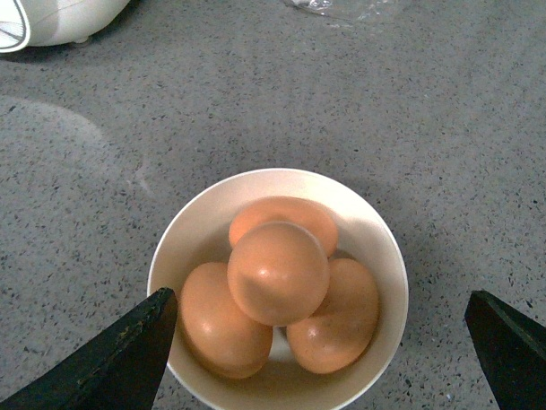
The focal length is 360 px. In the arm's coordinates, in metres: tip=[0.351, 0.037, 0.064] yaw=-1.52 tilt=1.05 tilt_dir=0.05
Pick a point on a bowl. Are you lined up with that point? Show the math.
Bowl: pixel (283, 394)
Where the gripper would land if lowered straight down: (303, 346)
Offset right in the image ≈ -0.008 m
Offset up in the image ≈ -0.019 m
Image right, in the arm's axes = (cos(yaw), sin(yaw)) = (cos(-1.52), sin(-1.52)) = (0.051, -0.999)
Image up, in the arm's axes = (-sin(yaw), cos(yaw)) = (0.999, 0.051)
Move = offset right × image right + offset up × image up = -0.008 × (0.051, -0.999) + (-0.019) × (0.999, 0.051) = (-0.019, 0.007) m
Target = tip + move = (0.351, 0.037) + (-0.019, 0.007) = (0.332, 0.044) m
Distance to move = √((-0.019)² + 0.007²) = 0.02025 m
Lined up (within 0.02 m)? 0.02025 ≥ 0.02, so no
